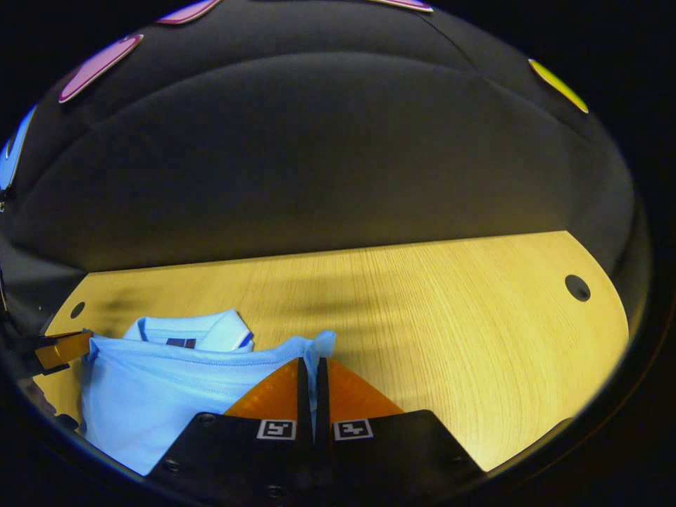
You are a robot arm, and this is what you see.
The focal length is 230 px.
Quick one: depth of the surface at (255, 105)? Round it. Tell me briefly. From where the picture was taken, the surface at (255, 105) is about 13 centimeters away.
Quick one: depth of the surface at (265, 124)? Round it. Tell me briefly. From where the picture was taken, the surface at (265, 124) is about 14 centimeters away.
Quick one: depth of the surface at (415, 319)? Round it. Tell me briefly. From where the picture was taken, the surface at (415, 319) is about 19 centimeters away.
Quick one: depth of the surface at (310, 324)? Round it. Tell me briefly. From where the picture was taken, the surface at (310, 324) is about 20 centimeters away.
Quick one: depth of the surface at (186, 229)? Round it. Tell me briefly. From where the picture was taken, the surface at (186, 229) is about 23 centimeters away.
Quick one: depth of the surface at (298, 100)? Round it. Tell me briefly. From where the picture was taken, the surface at (298, 100) is about 13 centimeters away.
